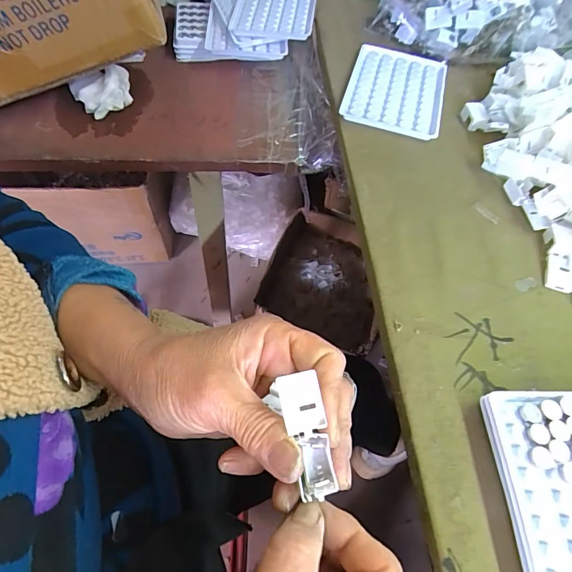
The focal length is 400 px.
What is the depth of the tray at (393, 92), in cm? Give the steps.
Endpoints: (347, 82), (443, 105)
Physical size ≈ 9.9 cm
Size in pixels = sqrt((443 - 347)^2 + (105 - 82)^2) = 99 px
Distance from the camera = focal length * physical size / size in pixels = 400 * 9.9 / 99 = 40.0 cm
